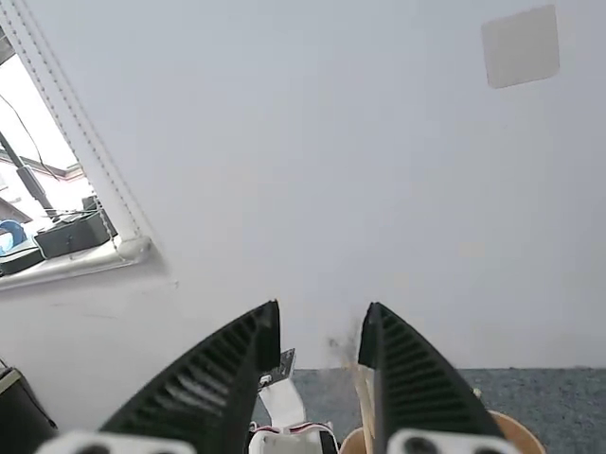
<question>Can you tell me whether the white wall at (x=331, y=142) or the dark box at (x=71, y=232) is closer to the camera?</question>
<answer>white wall</answer>
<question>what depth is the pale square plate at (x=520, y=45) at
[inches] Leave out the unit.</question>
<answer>14.4</answer>
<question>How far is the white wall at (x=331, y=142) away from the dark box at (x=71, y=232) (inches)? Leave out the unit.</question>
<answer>20.1</answer>
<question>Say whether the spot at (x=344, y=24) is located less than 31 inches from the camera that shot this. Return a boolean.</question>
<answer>True</answer>
